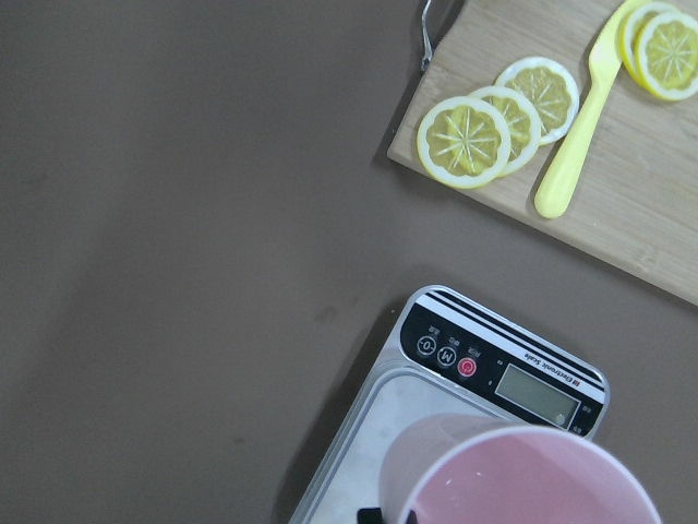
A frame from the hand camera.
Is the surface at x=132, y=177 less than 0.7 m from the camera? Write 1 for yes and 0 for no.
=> 1
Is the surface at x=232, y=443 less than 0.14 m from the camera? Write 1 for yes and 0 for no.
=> 0
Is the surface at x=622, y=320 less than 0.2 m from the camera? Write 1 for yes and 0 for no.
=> 0
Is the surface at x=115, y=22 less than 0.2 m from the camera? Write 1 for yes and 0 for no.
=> 0
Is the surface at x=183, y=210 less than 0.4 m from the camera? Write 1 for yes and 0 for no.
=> 1
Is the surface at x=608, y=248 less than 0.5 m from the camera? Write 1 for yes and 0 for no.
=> 1
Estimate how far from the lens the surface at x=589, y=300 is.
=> around 0.347 m
